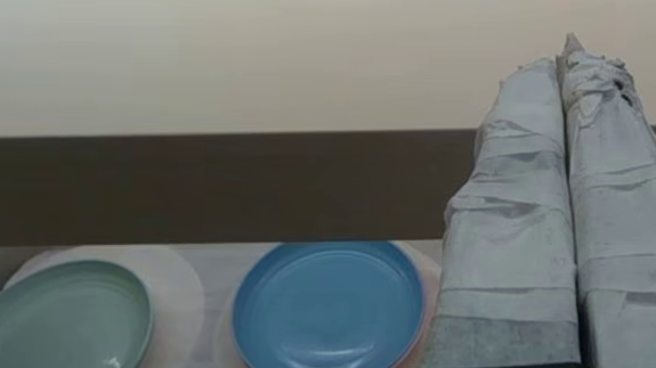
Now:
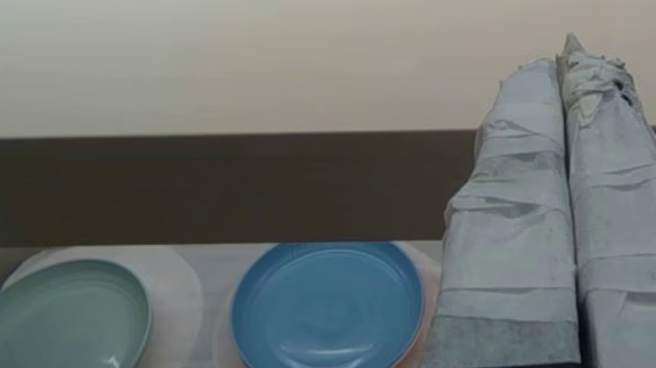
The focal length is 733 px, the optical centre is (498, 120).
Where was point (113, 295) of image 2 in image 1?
[115, 296]
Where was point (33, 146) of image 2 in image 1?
[36, 146]
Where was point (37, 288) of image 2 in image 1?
[38, 289]
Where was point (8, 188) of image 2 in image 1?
[11, 188]
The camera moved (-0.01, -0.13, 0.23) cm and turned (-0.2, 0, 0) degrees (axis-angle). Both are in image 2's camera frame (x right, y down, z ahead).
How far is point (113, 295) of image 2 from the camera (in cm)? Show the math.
In image 1: (115, 296)
Lens distortion: small
Without the rotation = (115, 296) rotated by (0.2, 0, 0) degrees = (115, 293)
Disparity in x = 115 - 113 = 2 px, too small to triangulate
Depth by eye: about 75.3 cm
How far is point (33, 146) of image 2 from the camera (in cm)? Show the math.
In image 1: (36, 146)
Lens distortion: small
Without the rotation = (36, 146) rotated by (0.2, 0, 0) degrees = (36, 143)
Disparity in x = 36 - 33 = 3 px, too small to triangulate
Depth by eye: about 36.1 cm
